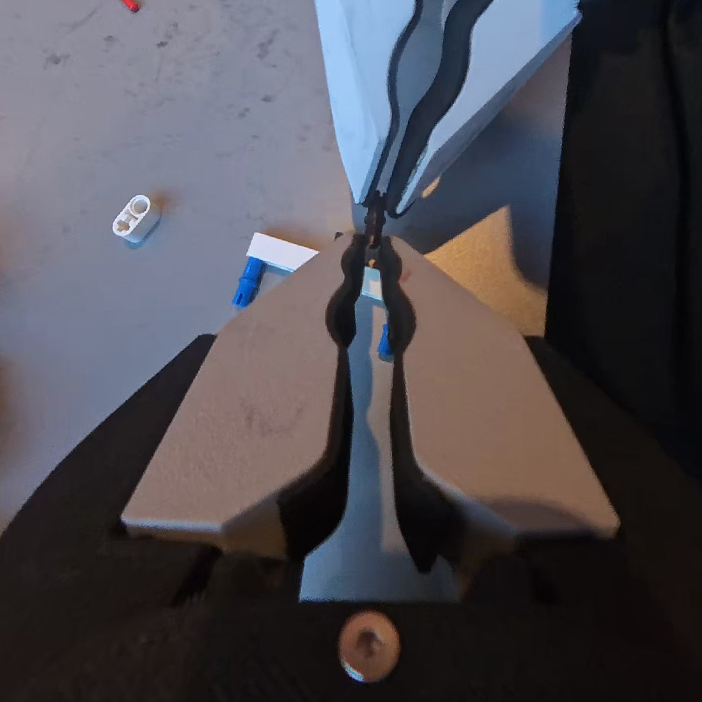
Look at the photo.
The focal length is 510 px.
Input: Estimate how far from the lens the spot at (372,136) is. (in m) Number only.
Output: 0.118
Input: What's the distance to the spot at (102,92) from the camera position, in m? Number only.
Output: 0.180
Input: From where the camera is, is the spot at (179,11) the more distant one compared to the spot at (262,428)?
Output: Yes
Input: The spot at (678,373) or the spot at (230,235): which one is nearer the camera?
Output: spot at (230,235)
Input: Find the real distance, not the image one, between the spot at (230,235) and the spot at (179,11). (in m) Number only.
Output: 0.091
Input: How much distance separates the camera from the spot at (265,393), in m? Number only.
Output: 0.085
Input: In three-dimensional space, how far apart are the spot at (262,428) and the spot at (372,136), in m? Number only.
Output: 0.076
